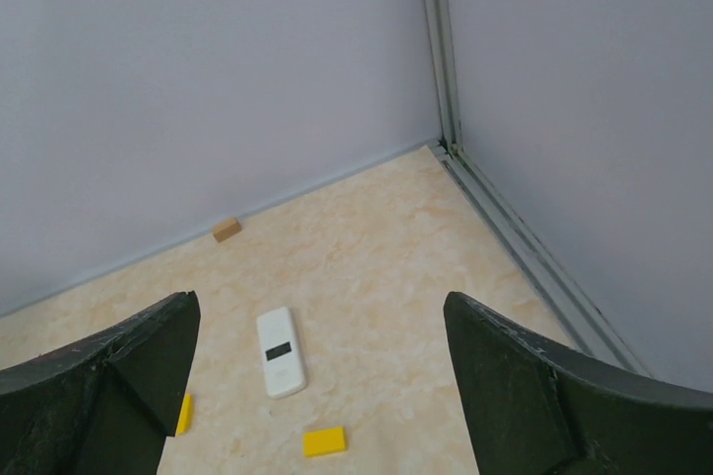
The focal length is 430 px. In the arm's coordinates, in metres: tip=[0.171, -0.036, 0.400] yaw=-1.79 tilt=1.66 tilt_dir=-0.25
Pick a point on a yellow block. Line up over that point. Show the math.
Yellow block: pixel (324, 440)
Spot straight below the gripper: below the image
Offset right in the image ≈ -0.125 m
Offset up in the image ≈ 0.099 m
Image right, in the arm's axes = (cos(yaw), sin(yaw)) = (cos(-1.79), sin(-1.79)) = (-0.217, -0.976)
Image up, in the arm's axes = (-sin(yaw), cos(yaw)) = (0.976, -0.217)
Move = offset right × image right + offset up × image up = -0.125 × (-0.217, -0.976) + 0.099 × (0.976, -0.217) = (0.124, 0.101) m
Goal = tip + move = (0.171, -0.036) + (0.124, 0.101) = (0.295, 0.065) m
Distance to move = √(0.124² + 0.101²) = 0.160 m
Already lined up (within 0.02 m)? 0.160 ≥ 0.02, so no
